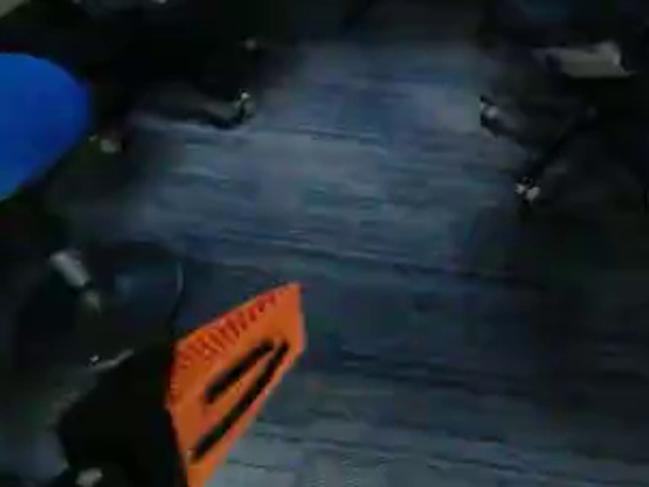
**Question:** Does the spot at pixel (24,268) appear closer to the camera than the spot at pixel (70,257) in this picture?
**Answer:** No

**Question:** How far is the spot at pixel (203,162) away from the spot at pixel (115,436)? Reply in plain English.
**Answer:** Measured point to point, the spot at pixel (203,162) and the spot at pixel (115,436) are 1.54 m apart.

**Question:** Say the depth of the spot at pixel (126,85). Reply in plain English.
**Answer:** The distance between the lens and the spot at pixel (126,85) is 1.83 m.

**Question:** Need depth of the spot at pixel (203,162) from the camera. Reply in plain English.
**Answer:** The range from the camera to the spot at pixel (203,162) is 1.62 m.

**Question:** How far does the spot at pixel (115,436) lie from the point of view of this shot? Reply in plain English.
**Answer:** By my estimate, the spot at pixel (115,436) is 0.13 m from the camera.

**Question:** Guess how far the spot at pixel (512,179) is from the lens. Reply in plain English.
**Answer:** The depth of the spot at pixel (512,179) is 1.40 m.

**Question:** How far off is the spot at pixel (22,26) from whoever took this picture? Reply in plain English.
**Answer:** In camera coordinates, the spot at pixel (22,26) has a depth of 2.14 m.

